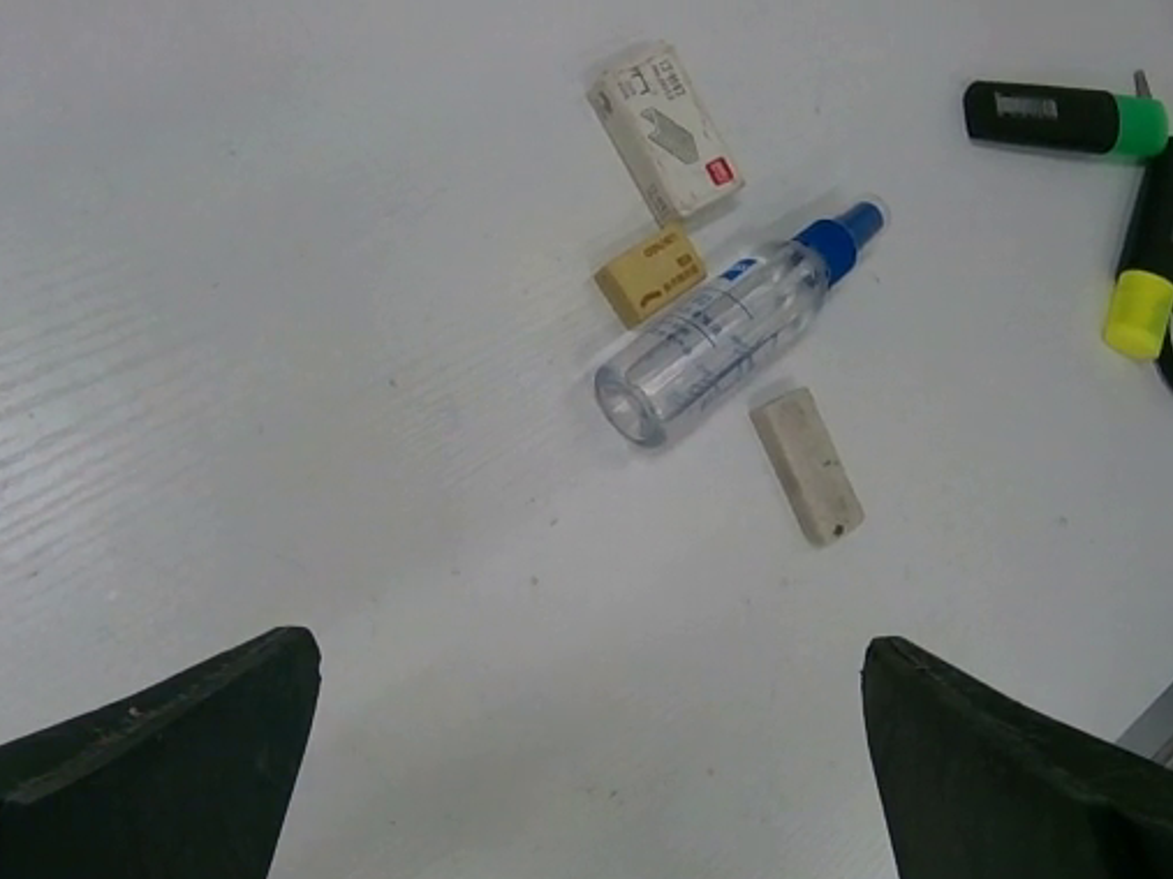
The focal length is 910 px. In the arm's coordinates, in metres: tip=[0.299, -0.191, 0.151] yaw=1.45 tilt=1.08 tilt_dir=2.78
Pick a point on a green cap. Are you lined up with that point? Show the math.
Green cap: at (1144, 116)
Where the gripper would land if it went straight down: (416, 664)
Error right in the picture: about 0.304 m
Error up in the picture: about 0.244 m
Picture right, in the arm's axes = (cos(yaw), sin(yaw)) = (cos(1.45), sin(1.45)) = (0.121, 0.993)
Picture up, in the arm's axes = (-sin(yaw), cos(yaw)) = (-0.993, 0.121)
Move = error right * picture right + error up * picture up = 0.304 * (0.121, 0.993) + 0.244 * (-0.993, 0.121) = (-0.206, 0.331) m
Goal = tip + move = (0.299, -0.191) + (-0.206, 0.331) = (0.093, 0.140) m
Distance to move = sqrt((-0.206)^2 + 0.331^2) = 0.390 m
Lined up (within 0.02 m)? 0.390 >= 0.02, so no
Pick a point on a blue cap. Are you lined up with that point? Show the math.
Blue cap: at (840, 234)
Where the gripper would land if it went straight down: (416, 664)
Error right in the picture: about 0.135 m
Error up in the picture: about 0.150 m
Picture right, in the arm's axes = (cos(yaw), sin(yaw)) = (cos(1.45), sin(1.45)) = (0.121, 0.993)
Picture up, in the arm's axes = (-sin(yaw), cos(yaw)) = (-0.993, 0.121)
Move = error right * picture right + error up * picture up = 0.135 * (0.121, 0.993) + 0.150 * (-0.993, 0.121) = (-0.133, 0.152) m
Goal = tip + move = (0.299, -0.191) + (-0.133, 0.152) = (0.166, -0.039) m
Distance to move = sqrt((-0.133)^2 + 0.152^2) = 0.202 m
Lined up (within 0.02 m)? 0.202 >= 0.02, so no
